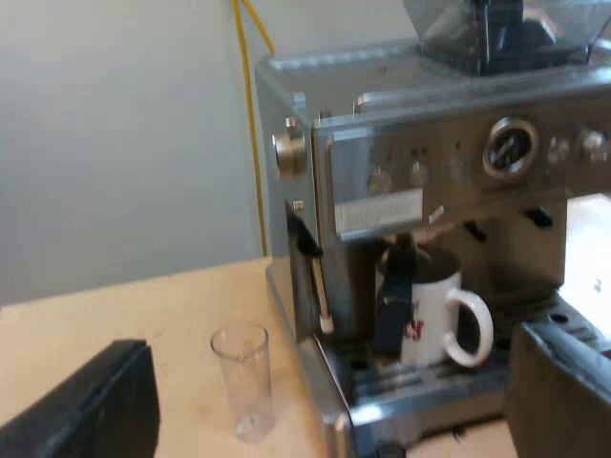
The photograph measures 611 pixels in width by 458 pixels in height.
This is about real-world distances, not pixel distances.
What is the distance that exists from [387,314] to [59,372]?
437 mm

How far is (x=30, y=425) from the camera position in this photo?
8.3cm

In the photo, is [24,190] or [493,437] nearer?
[493,437]

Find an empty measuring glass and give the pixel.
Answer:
(243, 377)

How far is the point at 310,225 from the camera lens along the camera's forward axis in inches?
17.59

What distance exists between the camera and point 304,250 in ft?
1.776

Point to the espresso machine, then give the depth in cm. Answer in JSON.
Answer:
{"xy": [458, 191], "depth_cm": 44.2}

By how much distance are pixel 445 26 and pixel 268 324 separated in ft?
1.294

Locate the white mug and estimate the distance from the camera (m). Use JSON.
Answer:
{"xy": [439, 305], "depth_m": 0.522}

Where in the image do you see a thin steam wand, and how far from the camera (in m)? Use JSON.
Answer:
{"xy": [320, 286], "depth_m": 0.559}

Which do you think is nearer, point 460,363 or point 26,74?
point 460,363

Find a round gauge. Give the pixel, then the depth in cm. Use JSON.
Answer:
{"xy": [509, 148], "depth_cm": 43.9}

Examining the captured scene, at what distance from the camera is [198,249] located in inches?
47.60

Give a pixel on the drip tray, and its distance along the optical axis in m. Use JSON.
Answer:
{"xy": [401, 382], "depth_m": 0.536}

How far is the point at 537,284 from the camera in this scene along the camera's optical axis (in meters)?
0.656

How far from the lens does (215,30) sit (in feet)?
3.405

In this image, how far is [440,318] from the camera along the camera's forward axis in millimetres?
529

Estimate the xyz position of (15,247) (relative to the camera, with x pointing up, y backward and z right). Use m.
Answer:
(-0.007, -1.101, -0.561)

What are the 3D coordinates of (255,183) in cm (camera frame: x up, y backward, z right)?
(12.3, -118.7, -11.9)

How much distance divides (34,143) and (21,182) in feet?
0.258

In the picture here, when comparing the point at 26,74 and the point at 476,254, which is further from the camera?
the point at 26,74

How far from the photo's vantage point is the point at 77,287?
1.166m

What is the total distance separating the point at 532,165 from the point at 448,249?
0.166 metres
